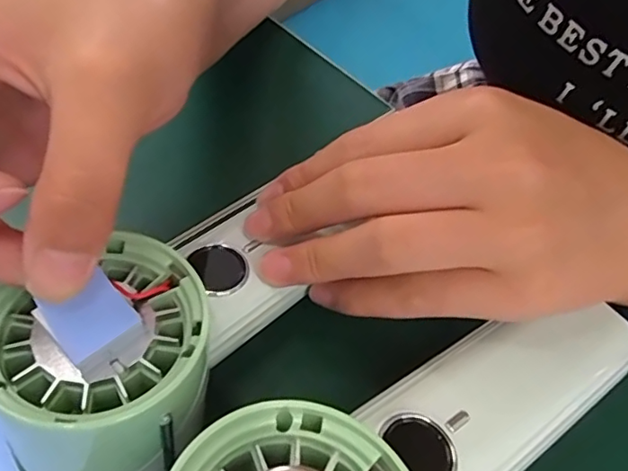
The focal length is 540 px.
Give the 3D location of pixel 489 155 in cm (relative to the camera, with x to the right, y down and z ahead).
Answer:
(5.1, -2.3, 16.2)

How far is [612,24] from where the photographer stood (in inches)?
8.77

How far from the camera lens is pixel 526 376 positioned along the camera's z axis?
0.586 ft

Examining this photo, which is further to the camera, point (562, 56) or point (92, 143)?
point (562, 56)

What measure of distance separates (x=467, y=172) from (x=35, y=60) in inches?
4.76

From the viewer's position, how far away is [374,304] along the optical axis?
180 millimetres

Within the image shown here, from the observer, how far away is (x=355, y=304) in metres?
0.184

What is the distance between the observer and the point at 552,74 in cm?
25.5

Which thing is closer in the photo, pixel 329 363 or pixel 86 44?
pixel 86 44

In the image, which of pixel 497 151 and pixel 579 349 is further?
pixel 579 349

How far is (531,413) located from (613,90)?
5.81 inches

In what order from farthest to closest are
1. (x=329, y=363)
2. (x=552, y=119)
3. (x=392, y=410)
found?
(x=329, y=363), (x=552, y=119), (x=392, y=410)

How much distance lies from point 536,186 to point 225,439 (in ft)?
0.376

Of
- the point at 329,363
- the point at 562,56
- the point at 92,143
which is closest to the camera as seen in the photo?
the point at 92,143

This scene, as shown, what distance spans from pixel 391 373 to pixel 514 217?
8.2 cm

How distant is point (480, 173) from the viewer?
16.1 centimetres

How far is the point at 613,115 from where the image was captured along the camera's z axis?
9.65 inches

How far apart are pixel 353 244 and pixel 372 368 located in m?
0.071

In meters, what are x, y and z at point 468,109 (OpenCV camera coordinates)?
(0.048, -0.040, 0.173)

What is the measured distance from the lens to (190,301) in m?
0.158

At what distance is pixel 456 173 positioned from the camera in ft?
0.528

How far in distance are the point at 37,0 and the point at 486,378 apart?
0.168 m

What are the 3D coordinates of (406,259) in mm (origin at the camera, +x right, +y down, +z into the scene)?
(27, 7, 161)
